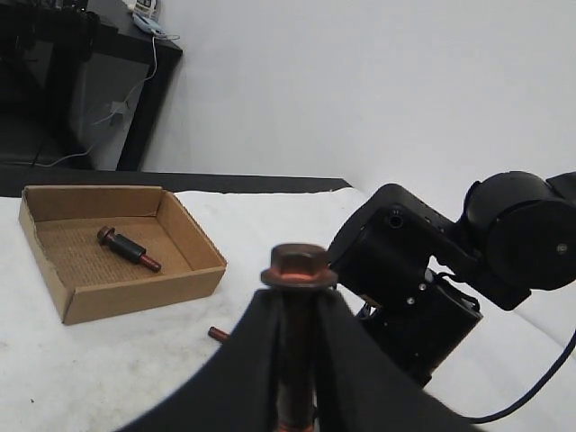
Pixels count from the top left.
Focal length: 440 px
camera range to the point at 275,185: 80 cm
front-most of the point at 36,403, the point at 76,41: The point at 36,403
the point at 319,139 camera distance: 103 cm
